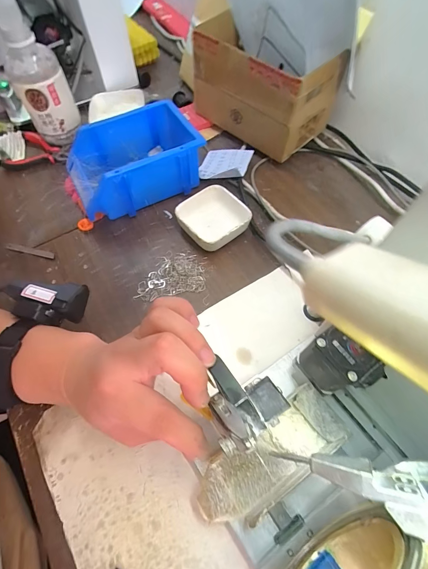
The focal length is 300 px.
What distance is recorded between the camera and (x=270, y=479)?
25.8 centimetres

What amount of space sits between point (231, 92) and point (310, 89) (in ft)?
0.400

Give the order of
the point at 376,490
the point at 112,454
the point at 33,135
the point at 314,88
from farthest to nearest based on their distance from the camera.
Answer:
the point at 33,135 > the point at 314,88 > the point at 112,454 > the point at 376,490

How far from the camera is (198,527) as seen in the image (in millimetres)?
261

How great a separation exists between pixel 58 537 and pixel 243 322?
266mm

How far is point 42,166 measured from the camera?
19.33 inches

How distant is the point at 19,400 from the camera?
0.270m

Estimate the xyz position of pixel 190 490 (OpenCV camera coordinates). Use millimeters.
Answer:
(-22, 193, 274)

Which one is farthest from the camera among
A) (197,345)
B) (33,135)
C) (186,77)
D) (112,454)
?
(186,77)

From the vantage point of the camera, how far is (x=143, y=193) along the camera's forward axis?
417 millimetres

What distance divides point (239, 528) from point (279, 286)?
0.816 ft

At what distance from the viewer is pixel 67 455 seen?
284mm

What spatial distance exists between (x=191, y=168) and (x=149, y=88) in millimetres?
337

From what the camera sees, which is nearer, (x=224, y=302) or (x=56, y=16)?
(x=224, y=302)

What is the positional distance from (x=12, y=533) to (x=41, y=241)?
33.8 cm

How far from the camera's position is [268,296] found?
1.209ft

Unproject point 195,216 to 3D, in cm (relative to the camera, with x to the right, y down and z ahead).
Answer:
(-2.6, -9.6, 41.8)

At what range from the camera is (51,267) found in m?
0.393

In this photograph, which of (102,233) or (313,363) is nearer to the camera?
(313,363)

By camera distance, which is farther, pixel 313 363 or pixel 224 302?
pixel 224 302

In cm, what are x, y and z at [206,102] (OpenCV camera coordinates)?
(-1.3, -30.7, 50.4)

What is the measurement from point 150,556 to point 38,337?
21.7cm

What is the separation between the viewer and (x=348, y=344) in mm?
228
